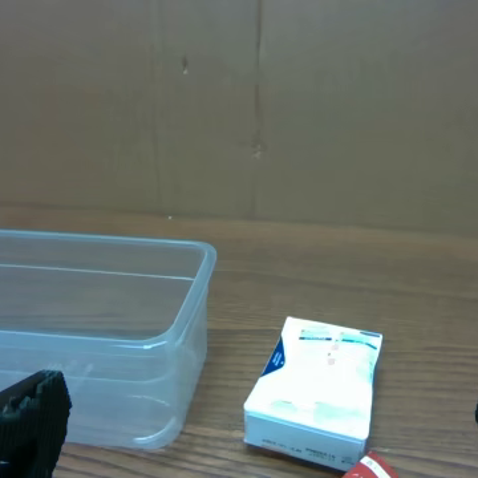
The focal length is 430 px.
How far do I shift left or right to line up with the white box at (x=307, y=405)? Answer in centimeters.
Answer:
About 2.6 cm right, I think.
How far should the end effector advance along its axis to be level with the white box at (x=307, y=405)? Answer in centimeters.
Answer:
About 13.9 cm along the axis.
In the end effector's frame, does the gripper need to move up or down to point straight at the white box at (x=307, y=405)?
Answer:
It's down.
